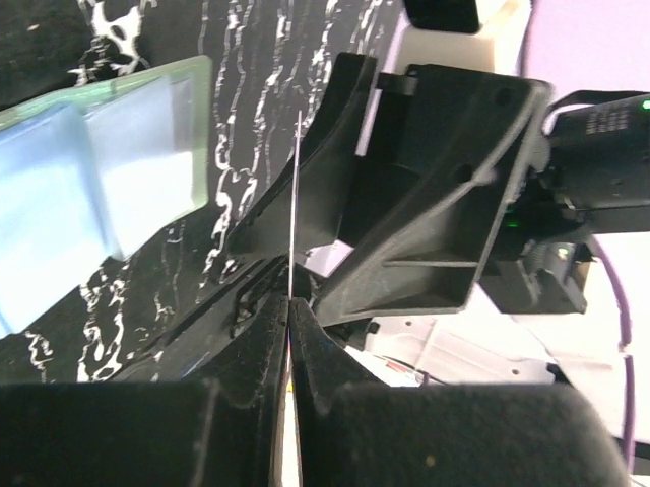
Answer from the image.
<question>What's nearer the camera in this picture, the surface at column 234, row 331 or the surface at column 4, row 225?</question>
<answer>surface at column 4, row 225</answer>
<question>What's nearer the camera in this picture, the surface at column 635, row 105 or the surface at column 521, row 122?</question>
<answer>surface at column 521, row 122</answer>
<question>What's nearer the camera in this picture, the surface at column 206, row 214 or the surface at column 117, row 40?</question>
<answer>surface at column 117, row 40</answer>
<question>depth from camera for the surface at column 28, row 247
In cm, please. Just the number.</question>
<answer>18.8</answer>
